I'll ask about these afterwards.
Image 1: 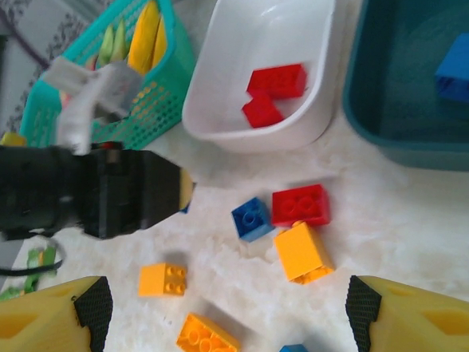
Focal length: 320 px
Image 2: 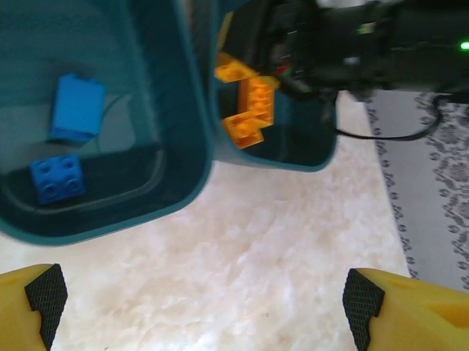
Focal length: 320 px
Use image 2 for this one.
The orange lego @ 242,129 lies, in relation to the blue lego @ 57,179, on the right side of it in the image.
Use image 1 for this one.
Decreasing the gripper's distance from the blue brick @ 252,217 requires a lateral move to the right.
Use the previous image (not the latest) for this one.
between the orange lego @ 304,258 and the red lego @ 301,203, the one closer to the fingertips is the orange lego.
